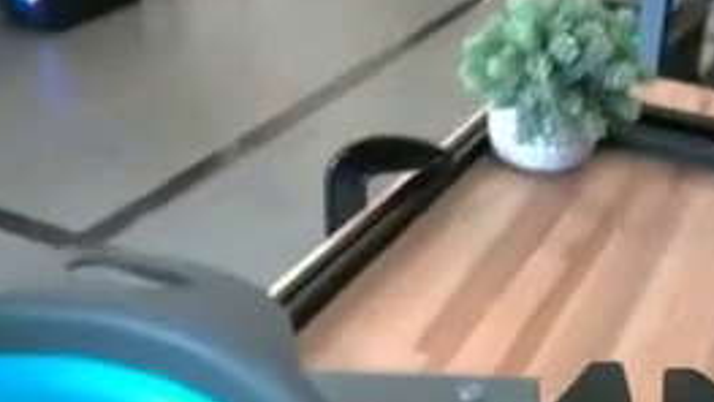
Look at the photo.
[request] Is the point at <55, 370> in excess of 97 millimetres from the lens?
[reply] yes
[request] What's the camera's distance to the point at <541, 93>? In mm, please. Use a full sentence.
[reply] The camera sees the point at <541, 93> at a depth of 668 millimetres.
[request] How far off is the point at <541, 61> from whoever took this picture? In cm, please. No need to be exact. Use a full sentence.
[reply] The point at <541, 61> is at a depth of 66 centimetres.
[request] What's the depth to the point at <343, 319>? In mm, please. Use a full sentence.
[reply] The point at <343, 319> lies at roughly 581 millimetres from the camera.
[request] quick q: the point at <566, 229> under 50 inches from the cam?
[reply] yes
